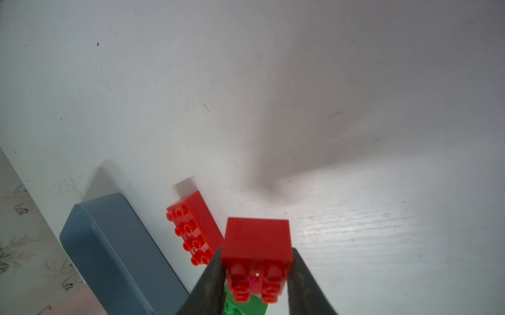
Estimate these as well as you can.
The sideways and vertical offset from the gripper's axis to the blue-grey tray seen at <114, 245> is 16.5 cm left and 9.3 cm down.
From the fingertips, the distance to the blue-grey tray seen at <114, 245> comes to 20.5 cm.
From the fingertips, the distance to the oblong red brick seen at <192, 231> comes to 9.1 cm.
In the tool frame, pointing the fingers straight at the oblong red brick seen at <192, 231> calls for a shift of 5.8 cm left and 4.4 cm down.
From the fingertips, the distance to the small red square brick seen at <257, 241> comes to 2.0 cm.
